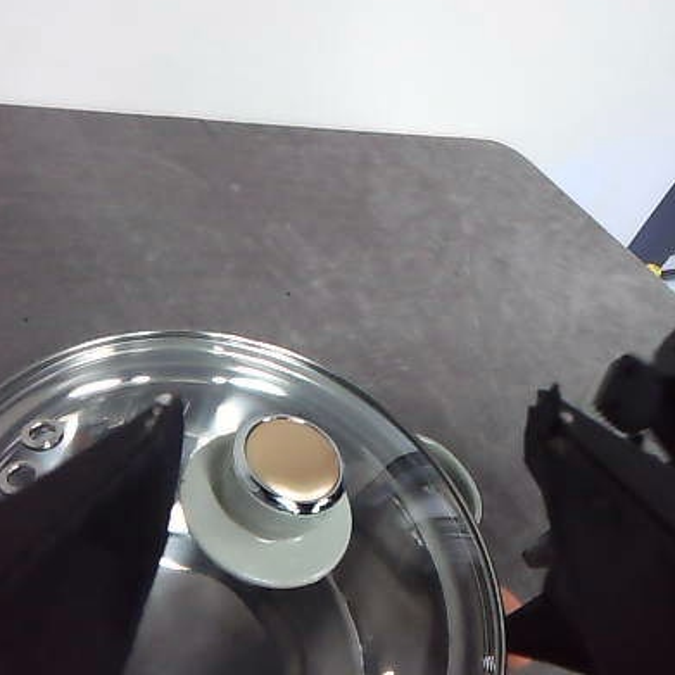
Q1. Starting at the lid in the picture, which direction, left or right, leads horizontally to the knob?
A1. right

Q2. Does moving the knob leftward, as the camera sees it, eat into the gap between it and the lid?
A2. yes

